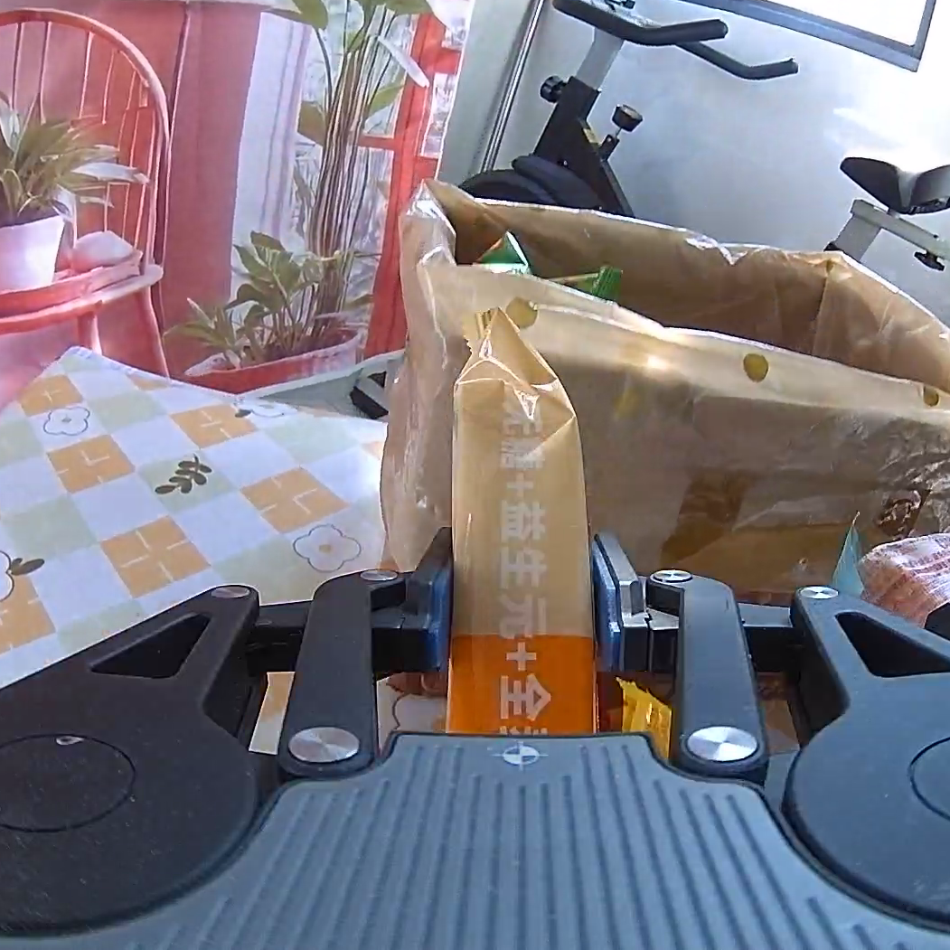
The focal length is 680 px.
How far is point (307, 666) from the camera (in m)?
0.074
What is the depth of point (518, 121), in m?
1.404
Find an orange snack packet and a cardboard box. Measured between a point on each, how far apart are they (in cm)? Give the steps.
Orange snack packet: at (516, 488), depth ≈ 12.4 cm
Cardboard box: at (714, 425), depth ≈ 22.9 cm
Gap across the image ≈ 6.7 cm
Depth gap = 22.9 − 12.4 = 10.5 cm
Straight-line distance = √(gap across the image² + depth gap²) = √(6.7² + 10.5²) = 12.5 cm
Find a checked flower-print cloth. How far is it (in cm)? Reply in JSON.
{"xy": [110, 488], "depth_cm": 38.4}
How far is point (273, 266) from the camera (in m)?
0.907
